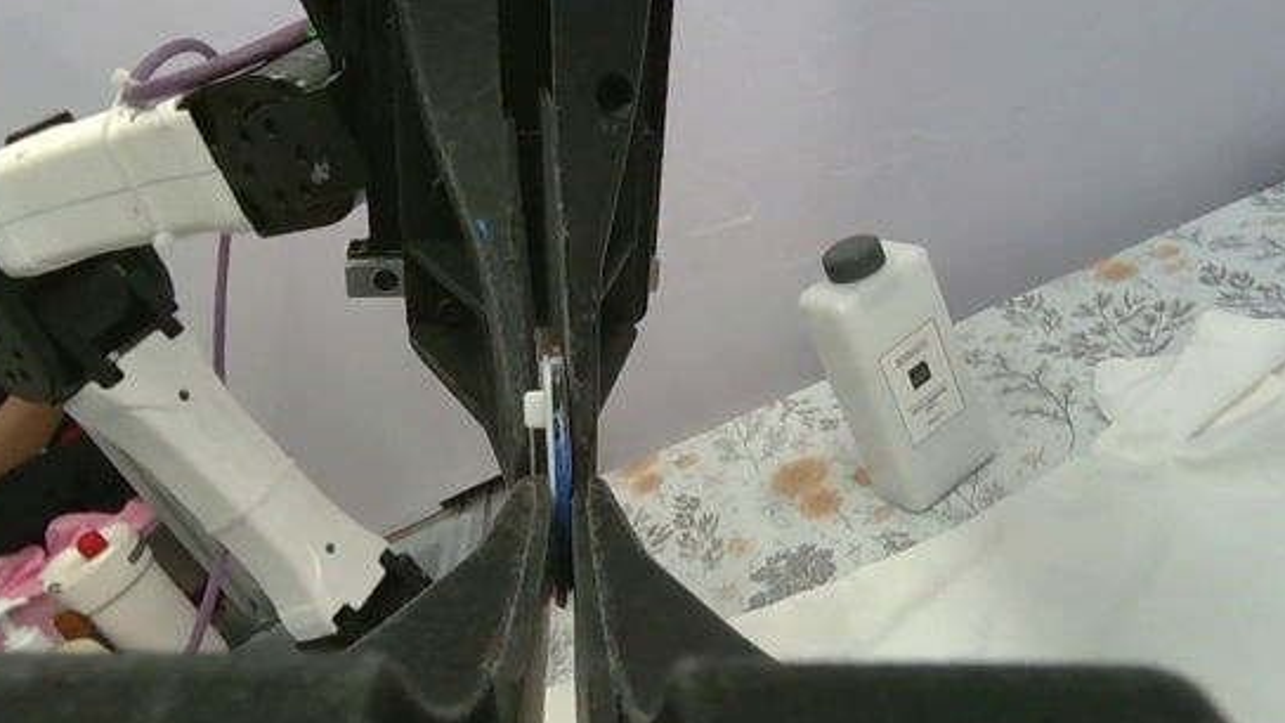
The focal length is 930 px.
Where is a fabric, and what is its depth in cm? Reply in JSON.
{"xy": [12, 577], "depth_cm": 88.7}
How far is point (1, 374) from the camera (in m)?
0.468
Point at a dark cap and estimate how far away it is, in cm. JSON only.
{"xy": [851, 258], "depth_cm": 54.5}
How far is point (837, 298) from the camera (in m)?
0.547
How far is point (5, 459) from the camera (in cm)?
110.9
